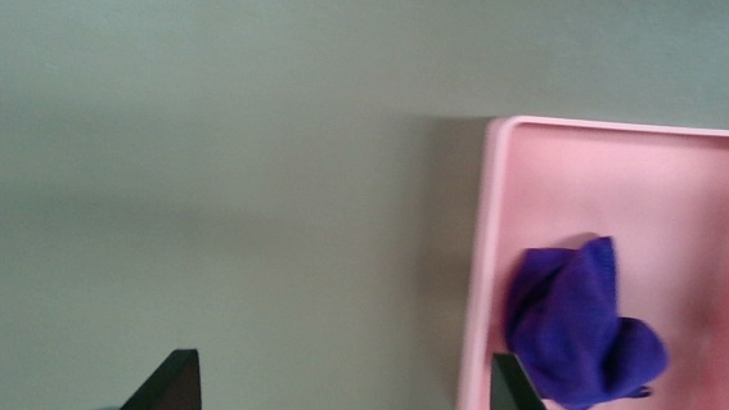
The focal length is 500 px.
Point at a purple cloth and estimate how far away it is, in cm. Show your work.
Position in the image: (584, 355)
Edges: (538, 249), (612, 399)
Size in pixels = sqrt((612 - 538)^2 + (399 - 249)^2) = 167 px
Actual size: about 12.9 cm
Distance from the camera = focal length * actual size / size in pixels = 500 * 12.9 / 167 = 38.6 cm
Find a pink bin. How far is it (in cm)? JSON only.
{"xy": [693, 203], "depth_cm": 42.7}
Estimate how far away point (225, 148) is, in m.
0.43
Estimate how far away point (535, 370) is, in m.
0.40
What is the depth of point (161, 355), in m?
0.48
